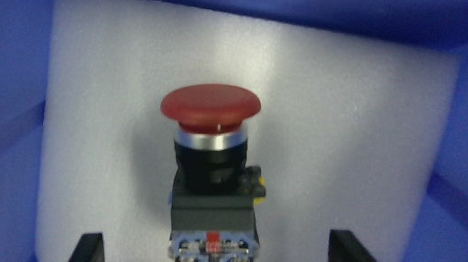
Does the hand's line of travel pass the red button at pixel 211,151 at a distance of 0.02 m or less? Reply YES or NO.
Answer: NO
